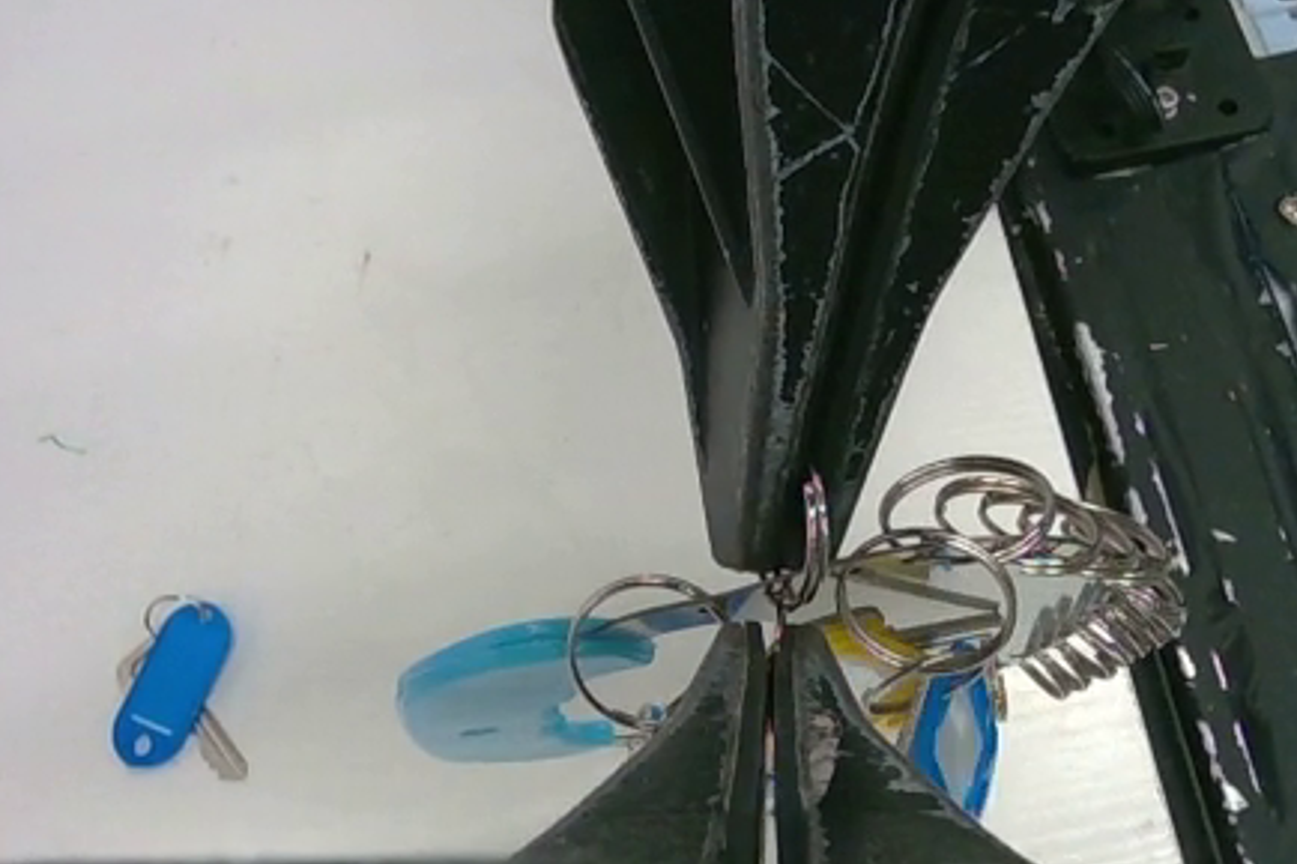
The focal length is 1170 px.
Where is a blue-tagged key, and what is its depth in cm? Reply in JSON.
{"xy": [177, 671], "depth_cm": 32.7}
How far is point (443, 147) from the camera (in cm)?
39.6
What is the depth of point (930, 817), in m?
0.086
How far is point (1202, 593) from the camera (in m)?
0.322
